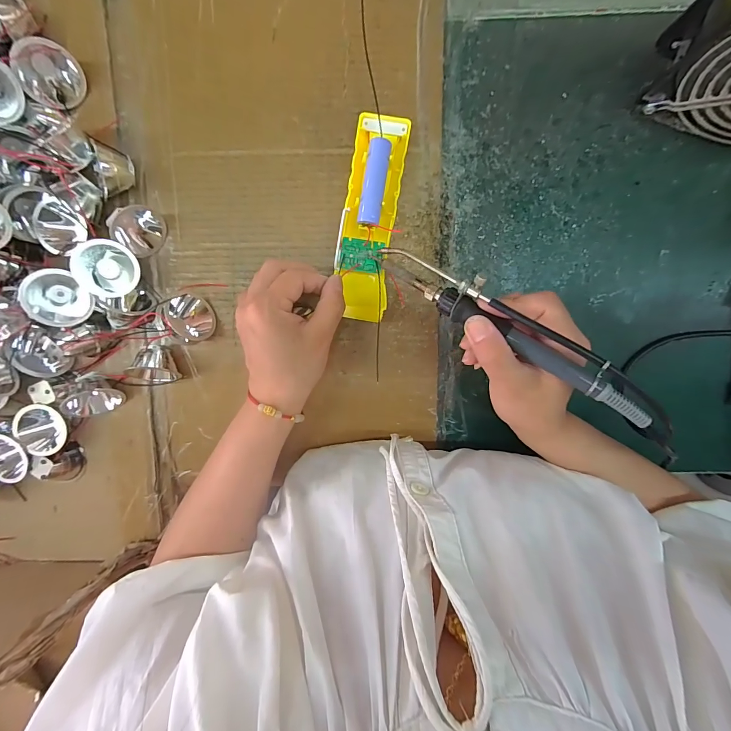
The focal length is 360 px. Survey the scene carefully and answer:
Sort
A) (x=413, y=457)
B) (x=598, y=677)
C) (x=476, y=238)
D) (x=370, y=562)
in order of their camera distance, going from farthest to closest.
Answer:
(x=476, y=238) > (x=413, y=457) > (x=370, y=562) > (x=598, y=677)

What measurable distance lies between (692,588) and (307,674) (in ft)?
0.609

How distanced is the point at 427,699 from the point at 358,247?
0.906ft

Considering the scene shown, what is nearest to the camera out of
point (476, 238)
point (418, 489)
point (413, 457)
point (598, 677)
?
point (598, 677)

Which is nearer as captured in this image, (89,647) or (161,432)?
(89,647)

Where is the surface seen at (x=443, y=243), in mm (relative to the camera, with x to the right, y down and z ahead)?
(68, -107, 314)

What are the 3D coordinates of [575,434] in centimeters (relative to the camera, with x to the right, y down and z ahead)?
(15.9, 5.2, 27.0)

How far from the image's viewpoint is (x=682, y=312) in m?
0.312

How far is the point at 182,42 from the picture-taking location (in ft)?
0.940

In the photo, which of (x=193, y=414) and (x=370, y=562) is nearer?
(x=370, y=562)

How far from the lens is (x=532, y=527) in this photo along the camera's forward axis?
0.215 metres

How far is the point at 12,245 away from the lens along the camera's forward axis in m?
0.282

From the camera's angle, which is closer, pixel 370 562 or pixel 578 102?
pixel 370 562

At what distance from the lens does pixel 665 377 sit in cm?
35.9

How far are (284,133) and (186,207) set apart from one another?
0.105m

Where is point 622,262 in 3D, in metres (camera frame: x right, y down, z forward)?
(0.224, -0.089, 0.311)

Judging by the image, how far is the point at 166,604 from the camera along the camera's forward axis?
0.247 meters

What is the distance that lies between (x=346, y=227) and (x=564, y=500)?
10.09 inches

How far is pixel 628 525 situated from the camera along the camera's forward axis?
0.695 feet

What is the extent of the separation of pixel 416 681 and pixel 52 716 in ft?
0.663

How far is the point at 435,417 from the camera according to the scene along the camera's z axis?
1.102ft

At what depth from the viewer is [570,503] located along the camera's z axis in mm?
231

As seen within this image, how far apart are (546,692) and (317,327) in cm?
23.0
